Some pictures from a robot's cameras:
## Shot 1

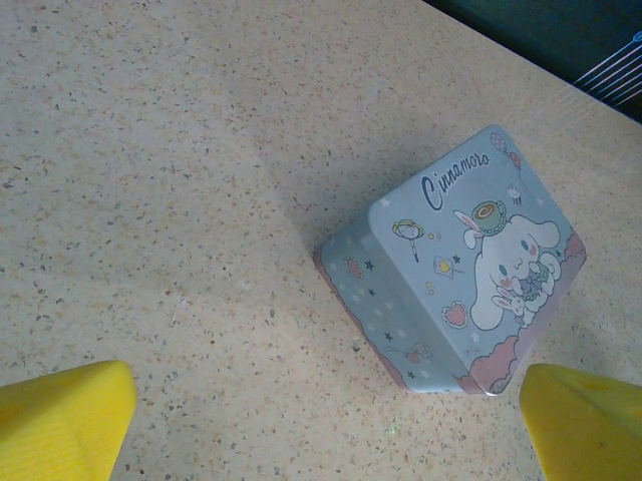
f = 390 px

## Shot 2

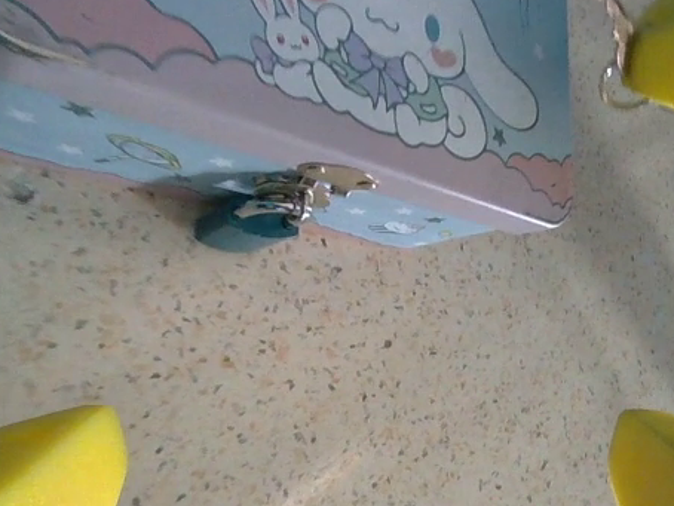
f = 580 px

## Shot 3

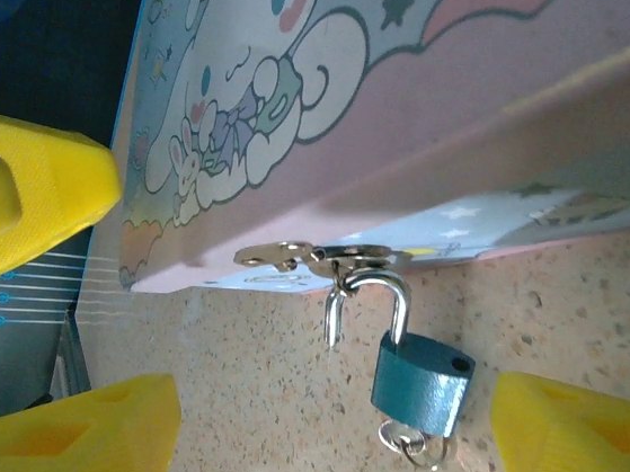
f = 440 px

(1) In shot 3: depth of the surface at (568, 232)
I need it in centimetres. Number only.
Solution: 9.5
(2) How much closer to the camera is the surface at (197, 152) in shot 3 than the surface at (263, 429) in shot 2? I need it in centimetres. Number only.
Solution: 8.4
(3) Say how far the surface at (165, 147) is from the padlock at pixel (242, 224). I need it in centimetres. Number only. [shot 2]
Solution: 3.8
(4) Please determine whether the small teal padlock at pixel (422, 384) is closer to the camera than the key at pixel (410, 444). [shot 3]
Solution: yes
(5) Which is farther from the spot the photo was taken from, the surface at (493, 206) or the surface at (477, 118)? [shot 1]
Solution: surface at (477, 118)
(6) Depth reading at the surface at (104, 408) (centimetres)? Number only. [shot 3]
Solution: 7.6
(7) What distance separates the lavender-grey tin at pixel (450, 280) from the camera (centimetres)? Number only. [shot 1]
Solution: 22.7
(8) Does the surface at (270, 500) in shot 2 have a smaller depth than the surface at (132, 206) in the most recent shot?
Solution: no
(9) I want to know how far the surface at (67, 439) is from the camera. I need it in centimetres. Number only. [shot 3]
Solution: 7.4
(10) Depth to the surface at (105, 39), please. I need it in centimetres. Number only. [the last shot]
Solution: 62.3
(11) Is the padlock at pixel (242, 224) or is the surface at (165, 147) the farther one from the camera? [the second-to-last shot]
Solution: padlock at pixel (242, 224)
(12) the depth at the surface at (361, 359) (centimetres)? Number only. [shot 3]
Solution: 15.9
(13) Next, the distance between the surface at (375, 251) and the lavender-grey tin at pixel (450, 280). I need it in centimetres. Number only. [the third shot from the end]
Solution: 4.9
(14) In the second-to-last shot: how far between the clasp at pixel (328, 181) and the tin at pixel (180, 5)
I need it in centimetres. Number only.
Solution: 5.4
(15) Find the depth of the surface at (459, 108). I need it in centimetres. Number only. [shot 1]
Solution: 42.9
